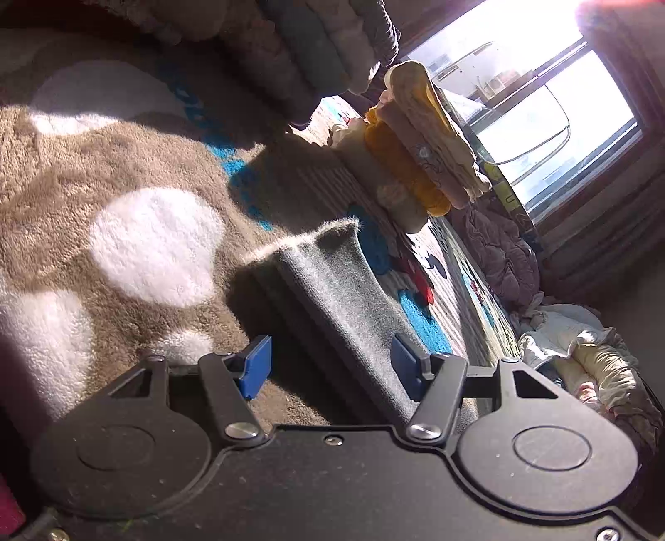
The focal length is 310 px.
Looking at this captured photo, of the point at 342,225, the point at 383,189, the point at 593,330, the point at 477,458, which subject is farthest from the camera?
the point at 593,330

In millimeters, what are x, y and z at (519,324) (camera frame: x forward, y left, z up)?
(1328, -923, -281)

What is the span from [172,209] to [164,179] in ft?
0.07

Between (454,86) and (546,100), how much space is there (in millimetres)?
631

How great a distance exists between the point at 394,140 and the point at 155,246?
398mm

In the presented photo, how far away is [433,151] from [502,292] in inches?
47.69

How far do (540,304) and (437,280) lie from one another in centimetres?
141.8

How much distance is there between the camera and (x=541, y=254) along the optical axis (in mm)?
1655

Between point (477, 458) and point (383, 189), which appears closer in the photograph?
point (477, 458)

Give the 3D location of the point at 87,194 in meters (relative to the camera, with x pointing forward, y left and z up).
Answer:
(0.103, 0.110, 0.033)

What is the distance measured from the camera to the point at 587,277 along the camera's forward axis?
155.3 centimetres

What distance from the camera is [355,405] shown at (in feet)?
0.55

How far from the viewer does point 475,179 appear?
47.3 cm

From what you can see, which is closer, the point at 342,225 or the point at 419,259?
the point at 342,225

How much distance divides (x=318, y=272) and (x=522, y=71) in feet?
6.90

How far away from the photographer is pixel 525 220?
1.62 meters

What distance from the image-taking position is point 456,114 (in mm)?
1541

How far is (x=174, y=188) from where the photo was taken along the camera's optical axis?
0.15 m

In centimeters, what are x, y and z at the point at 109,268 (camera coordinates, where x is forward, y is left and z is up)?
(10.0, 9.0, 0.0)

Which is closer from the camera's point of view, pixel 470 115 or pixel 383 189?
pixel 383 189

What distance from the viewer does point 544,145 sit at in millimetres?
1437

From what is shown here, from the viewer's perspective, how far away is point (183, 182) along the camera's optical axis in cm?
15.9

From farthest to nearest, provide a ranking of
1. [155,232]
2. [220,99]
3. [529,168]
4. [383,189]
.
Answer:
[529,168], [383,189], [220,99], [155,232]
